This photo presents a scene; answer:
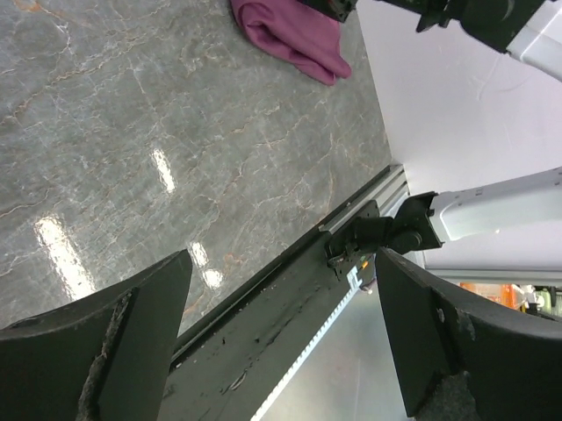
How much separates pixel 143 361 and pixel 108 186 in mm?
227

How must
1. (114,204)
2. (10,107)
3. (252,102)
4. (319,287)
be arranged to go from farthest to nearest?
(319,287) → (252,102) → (114,204) → (10,107)

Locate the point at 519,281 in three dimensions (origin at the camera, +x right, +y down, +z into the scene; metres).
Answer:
(0.511, 0.153, 0.745)

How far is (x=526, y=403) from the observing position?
0.192 feet

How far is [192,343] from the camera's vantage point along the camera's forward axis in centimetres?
34.1

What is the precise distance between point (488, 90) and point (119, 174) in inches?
27.14

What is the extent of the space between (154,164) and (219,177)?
0.256 feet

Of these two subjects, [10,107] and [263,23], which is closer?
[10,107]

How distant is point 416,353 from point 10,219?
0.267 m

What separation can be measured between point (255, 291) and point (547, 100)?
63.5cm

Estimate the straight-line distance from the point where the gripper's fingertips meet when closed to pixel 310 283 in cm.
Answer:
36.0

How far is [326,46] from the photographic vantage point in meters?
0.545

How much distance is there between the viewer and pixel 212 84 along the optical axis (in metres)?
0.386

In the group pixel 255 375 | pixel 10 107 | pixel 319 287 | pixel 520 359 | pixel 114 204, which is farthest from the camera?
pixel 319 287

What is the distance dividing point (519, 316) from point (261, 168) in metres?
0.376

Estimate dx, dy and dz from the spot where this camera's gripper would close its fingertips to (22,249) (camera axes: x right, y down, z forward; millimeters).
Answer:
(-183, 8, 89)

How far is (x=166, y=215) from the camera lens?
1.079 ft

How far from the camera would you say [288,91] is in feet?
1.630

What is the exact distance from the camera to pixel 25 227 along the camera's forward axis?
0.791 ft

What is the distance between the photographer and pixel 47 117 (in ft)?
0.843

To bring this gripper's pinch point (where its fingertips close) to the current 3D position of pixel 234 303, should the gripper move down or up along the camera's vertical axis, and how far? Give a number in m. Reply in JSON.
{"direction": "down", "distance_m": 0.084}

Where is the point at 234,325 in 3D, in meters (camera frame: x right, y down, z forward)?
(-0.058, 0.126, 0.382)

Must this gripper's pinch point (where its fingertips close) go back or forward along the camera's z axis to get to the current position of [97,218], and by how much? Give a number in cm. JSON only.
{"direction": "forward", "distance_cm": 13.0}

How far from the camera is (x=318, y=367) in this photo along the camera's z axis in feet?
1.633

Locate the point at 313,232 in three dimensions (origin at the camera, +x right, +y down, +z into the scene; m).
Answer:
(0.042, 0.031, 0.521)

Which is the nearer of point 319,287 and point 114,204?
point 114,204
